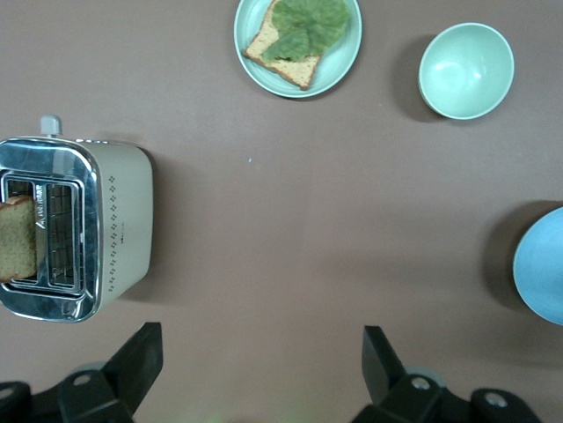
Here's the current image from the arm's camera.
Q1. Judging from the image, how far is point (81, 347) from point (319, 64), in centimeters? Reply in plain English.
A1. The real-world distance between point (81, 347) and point (319, 64) is approximately 69.4 centimeters.

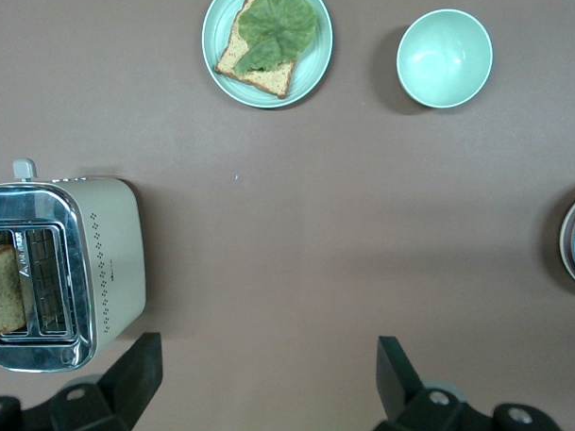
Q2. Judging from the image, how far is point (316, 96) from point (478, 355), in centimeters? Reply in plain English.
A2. The real-world distance between point (316, 96) and point (478, 355) is approximately 52.3 centimeters.

